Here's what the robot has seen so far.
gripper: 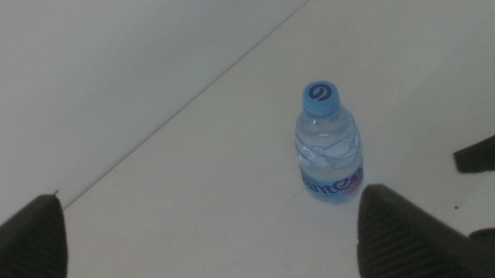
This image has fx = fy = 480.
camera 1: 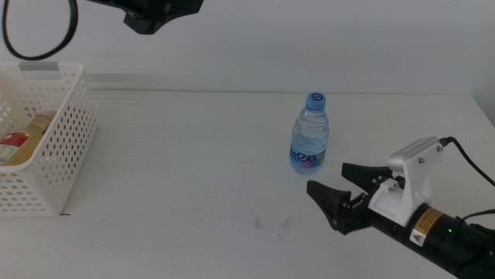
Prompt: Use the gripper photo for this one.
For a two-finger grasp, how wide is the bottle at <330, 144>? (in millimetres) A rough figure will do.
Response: around 61mm

